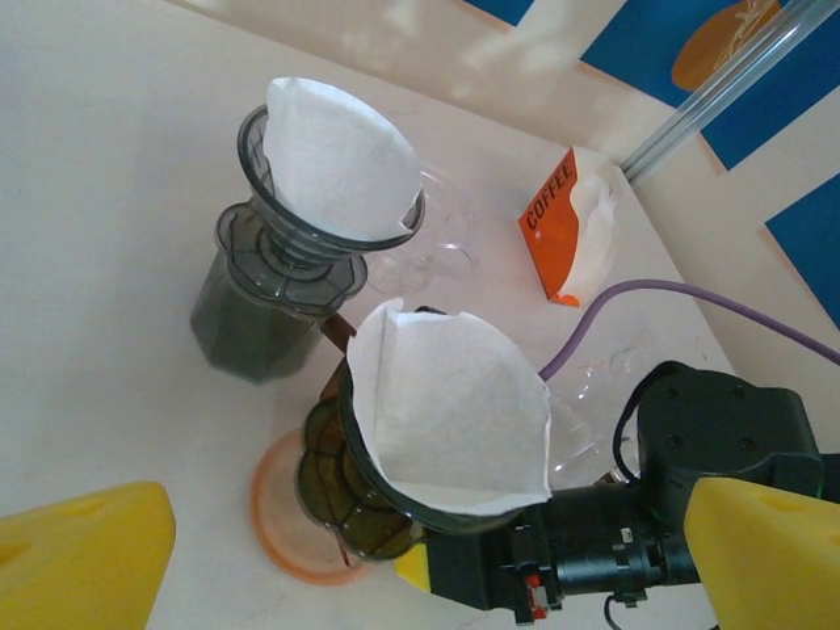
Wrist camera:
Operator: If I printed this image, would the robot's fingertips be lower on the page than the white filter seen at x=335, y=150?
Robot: yes
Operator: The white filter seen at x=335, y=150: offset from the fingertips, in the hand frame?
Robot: 0.049 m to the left, 0.031 m up and 0.219 m forward
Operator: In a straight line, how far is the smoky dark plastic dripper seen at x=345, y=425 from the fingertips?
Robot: 0.110 m
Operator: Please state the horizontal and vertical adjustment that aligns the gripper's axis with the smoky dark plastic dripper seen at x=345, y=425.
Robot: 0.031 m to the left and 0.053 m down
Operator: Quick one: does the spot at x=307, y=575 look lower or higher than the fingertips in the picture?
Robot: lower
